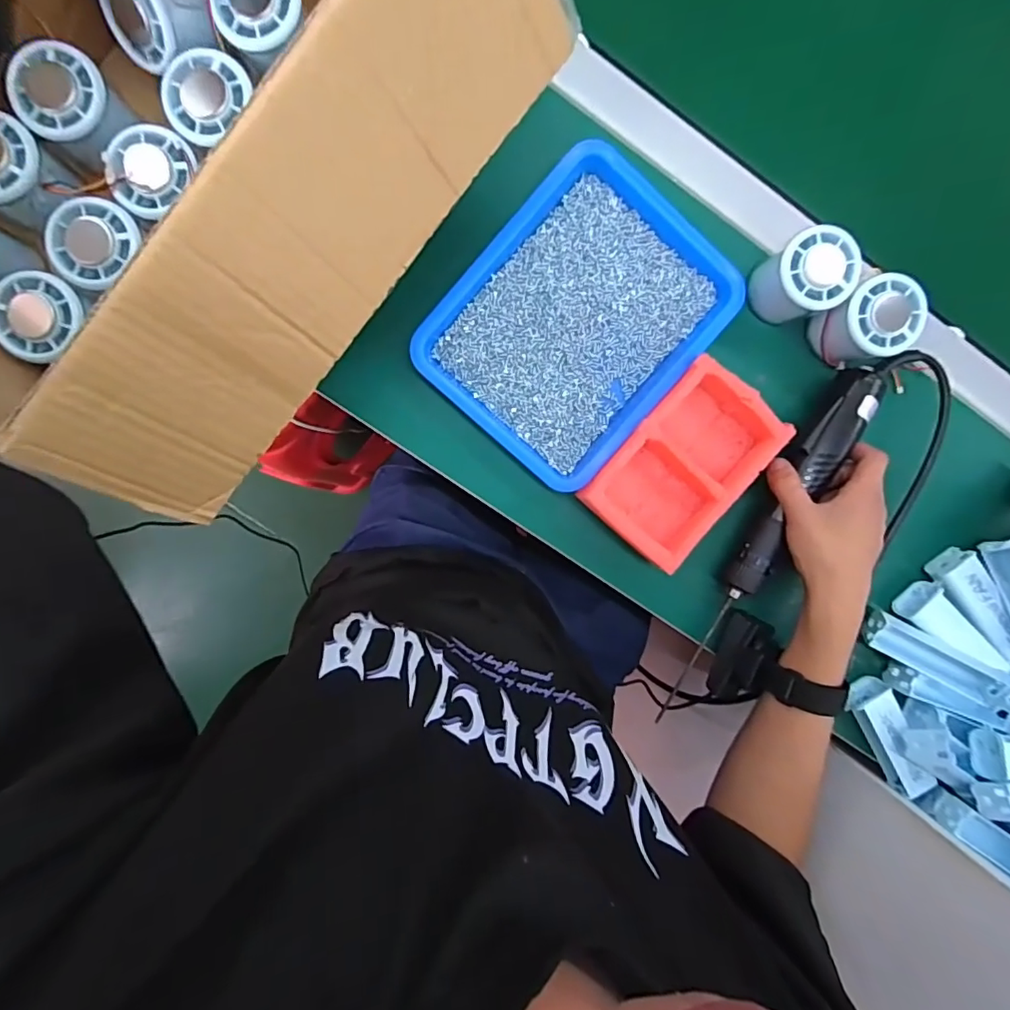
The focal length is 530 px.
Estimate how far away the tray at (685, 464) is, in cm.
41.4
